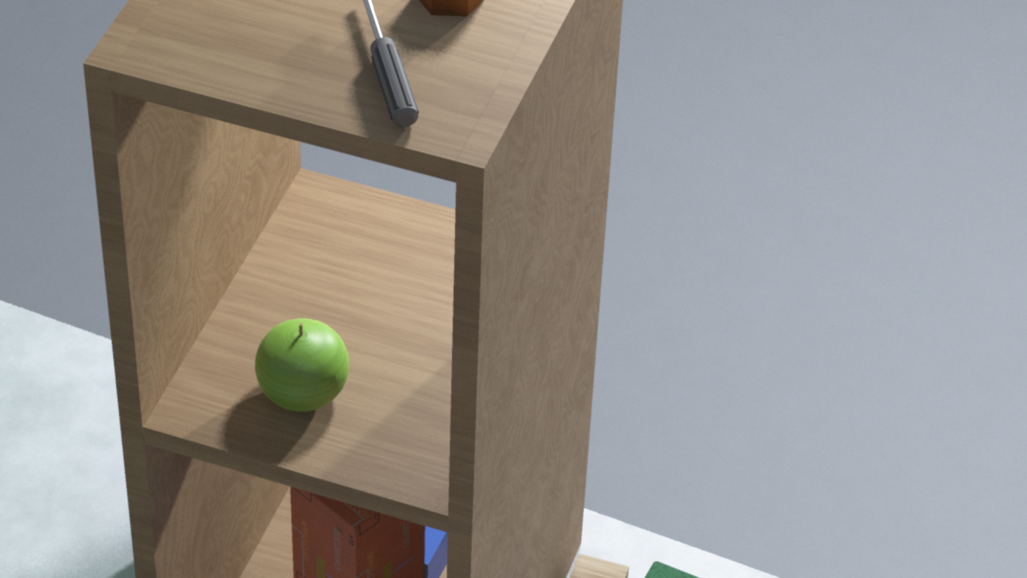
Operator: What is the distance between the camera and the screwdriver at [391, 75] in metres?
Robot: about 1.62 m
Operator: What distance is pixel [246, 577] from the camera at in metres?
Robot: about 2.18 m
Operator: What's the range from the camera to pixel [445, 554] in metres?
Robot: about 2.18 m
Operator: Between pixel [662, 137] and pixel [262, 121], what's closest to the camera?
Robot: pixel [262, 121]
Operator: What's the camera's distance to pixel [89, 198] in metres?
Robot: about 3.73 m
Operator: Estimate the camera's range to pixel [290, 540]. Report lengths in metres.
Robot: about 2.21 m
